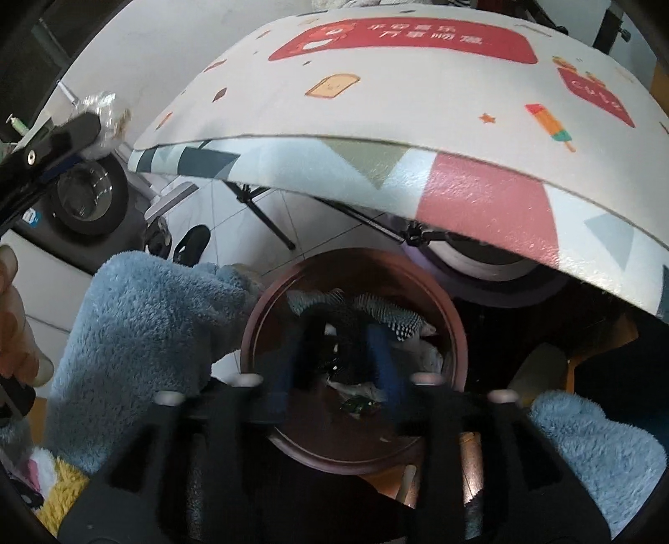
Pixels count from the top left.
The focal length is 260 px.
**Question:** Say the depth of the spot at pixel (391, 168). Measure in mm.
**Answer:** Around 140 millimetres.

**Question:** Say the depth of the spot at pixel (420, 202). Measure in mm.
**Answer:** Around 132 millimetres.

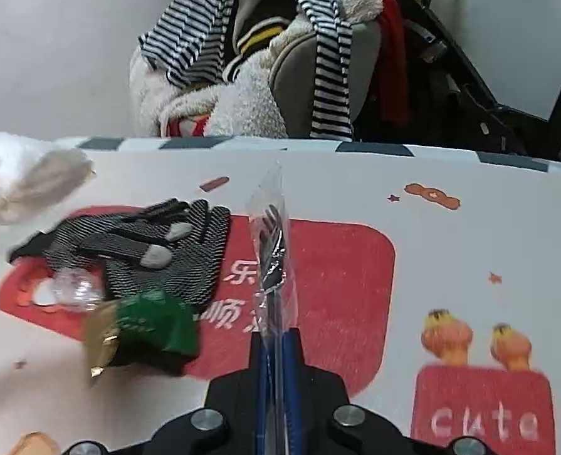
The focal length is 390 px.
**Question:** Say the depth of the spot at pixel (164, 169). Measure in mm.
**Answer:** Around 489 millimetres.

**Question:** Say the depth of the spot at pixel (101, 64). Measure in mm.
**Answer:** Around 963 millimetres.

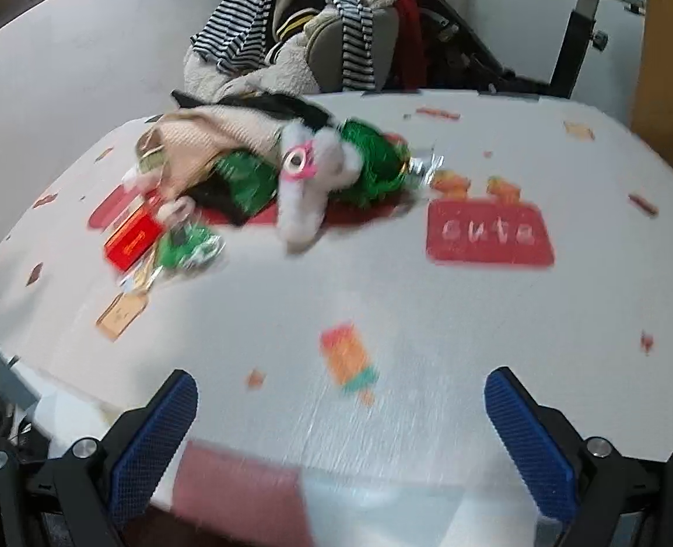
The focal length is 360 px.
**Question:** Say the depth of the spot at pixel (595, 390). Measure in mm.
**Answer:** Around 147 millimetres.

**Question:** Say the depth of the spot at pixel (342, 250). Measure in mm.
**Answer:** Around 255 millimetres.

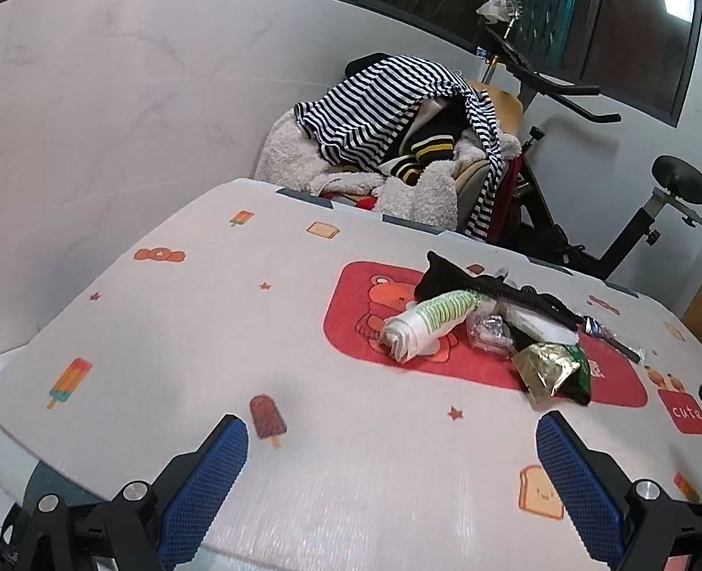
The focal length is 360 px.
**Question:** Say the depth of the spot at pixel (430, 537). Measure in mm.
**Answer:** Around 168 millimetres.

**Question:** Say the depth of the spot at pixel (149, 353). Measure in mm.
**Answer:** Around 251 millimetres.

